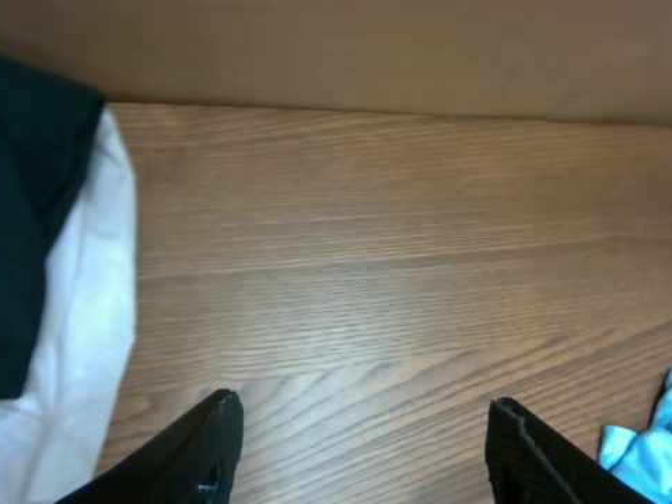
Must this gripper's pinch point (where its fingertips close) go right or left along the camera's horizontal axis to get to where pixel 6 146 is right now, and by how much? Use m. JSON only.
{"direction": "left", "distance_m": 0.168}

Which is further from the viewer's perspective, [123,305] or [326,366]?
[326,366]

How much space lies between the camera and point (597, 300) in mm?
459

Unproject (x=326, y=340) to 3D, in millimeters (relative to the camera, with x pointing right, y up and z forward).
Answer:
(-7, -74, 382)

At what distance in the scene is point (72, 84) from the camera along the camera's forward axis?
0.903 feet

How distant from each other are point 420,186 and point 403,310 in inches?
5.19

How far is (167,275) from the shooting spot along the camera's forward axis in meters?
0.373

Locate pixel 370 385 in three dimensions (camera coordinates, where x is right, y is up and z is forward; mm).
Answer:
(29, -111, 376)

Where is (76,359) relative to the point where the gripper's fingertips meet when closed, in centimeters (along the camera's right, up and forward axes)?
(-15.7, -2.9, 18.1)

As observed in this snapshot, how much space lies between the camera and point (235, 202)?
408 millimetres

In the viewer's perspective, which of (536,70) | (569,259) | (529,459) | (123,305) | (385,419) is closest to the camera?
(529,459)

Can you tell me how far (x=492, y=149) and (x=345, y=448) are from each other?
350 millimetres

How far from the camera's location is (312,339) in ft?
1.245

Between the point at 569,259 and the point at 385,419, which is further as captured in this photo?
the point at 569,259

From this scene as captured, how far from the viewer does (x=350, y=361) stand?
14.96 inches

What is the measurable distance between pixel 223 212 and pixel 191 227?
30 mm

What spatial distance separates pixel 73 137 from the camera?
10.65 inches

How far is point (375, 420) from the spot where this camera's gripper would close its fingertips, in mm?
292

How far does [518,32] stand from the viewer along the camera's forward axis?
1.243ft

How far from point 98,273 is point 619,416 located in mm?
463

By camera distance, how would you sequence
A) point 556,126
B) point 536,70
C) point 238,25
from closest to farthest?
1. point 238,25
2. point 536,70
3. point 556,126

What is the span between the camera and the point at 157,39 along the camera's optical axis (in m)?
0.352

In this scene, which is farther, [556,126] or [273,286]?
[556,126]

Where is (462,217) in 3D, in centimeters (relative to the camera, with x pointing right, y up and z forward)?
(13.0, 3.5, 45.8)

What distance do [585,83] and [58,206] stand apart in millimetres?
497

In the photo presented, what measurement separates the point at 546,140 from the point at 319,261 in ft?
1.059

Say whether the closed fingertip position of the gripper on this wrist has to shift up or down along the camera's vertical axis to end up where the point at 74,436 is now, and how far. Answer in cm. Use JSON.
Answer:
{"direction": "down", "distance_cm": 7.4}
